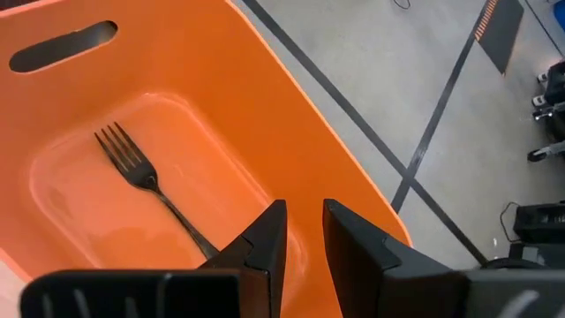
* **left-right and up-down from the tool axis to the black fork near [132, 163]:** Left: 138 millimetres, down: 33 millimetres
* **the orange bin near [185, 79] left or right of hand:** Left
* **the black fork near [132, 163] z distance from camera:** 246 millimetres
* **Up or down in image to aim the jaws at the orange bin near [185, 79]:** Up
